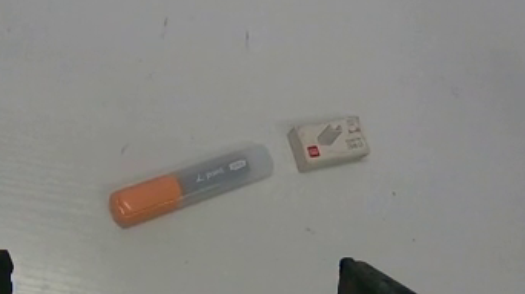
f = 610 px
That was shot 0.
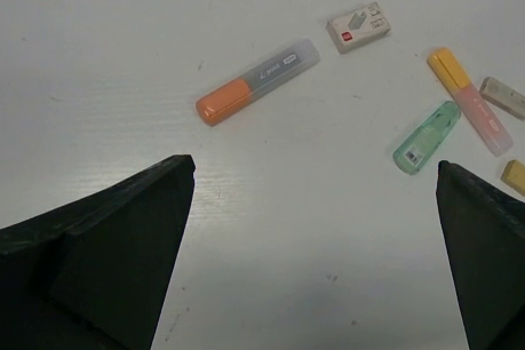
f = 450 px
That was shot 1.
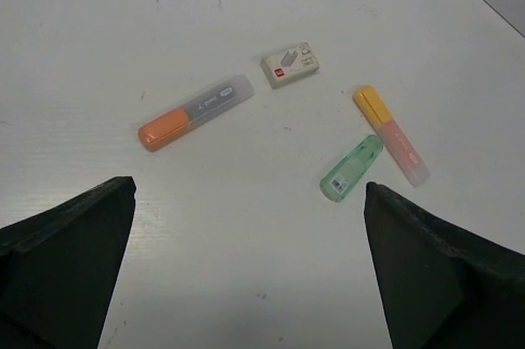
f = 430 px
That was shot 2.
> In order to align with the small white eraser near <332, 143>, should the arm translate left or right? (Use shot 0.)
right
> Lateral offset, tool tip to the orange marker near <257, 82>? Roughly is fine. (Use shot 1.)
left: 6 cm
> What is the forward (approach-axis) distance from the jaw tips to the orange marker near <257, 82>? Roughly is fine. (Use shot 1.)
19 cm
